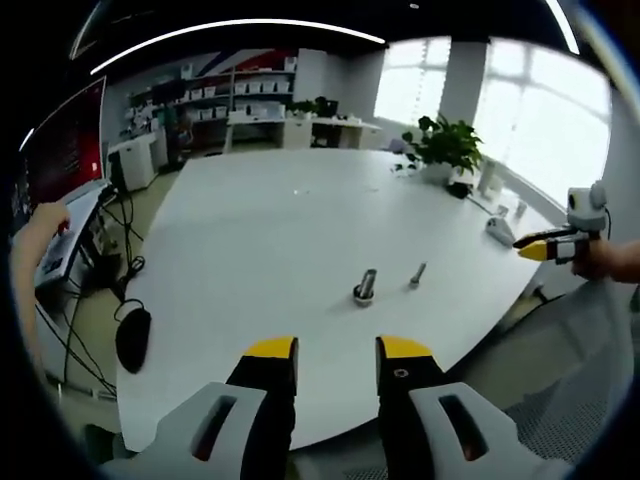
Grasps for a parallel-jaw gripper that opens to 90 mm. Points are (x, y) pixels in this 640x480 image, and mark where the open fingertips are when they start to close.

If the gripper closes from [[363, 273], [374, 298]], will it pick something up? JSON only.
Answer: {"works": true}

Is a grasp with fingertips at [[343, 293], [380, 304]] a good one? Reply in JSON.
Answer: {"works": false, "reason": "misses"}

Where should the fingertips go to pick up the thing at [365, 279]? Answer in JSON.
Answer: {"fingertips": [[348, 280], [384, 291]]}

